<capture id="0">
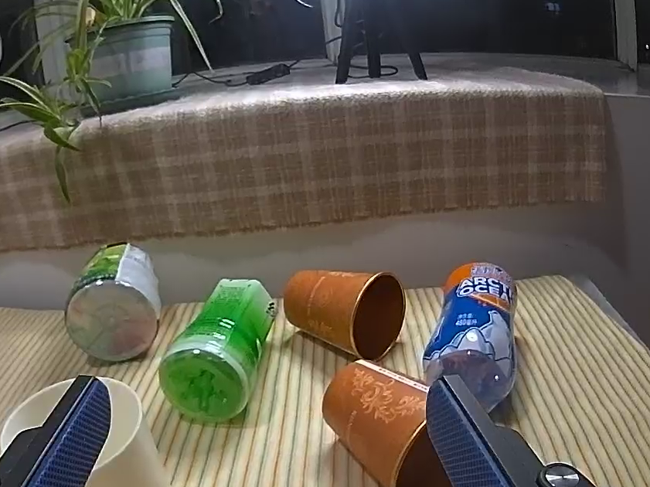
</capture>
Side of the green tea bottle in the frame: left.
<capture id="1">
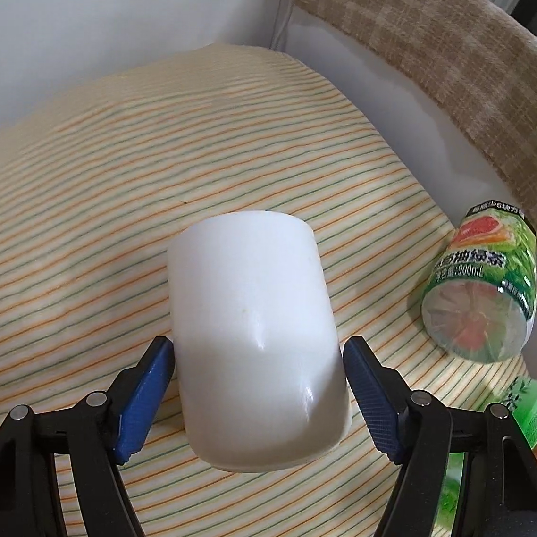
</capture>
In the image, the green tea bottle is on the right.
